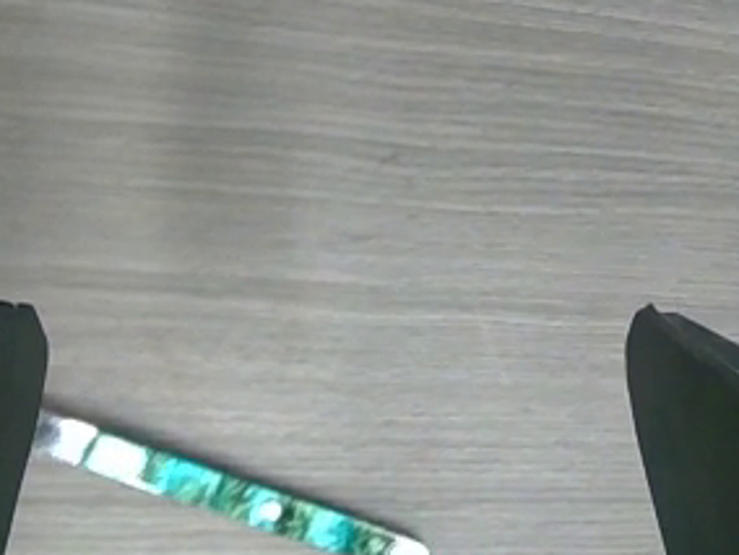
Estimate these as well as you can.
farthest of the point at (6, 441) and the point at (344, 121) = point at (344, 121)
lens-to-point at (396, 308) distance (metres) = 0.331
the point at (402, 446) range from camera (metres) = 0.337
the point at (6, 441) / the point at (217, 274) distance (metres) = 0.180
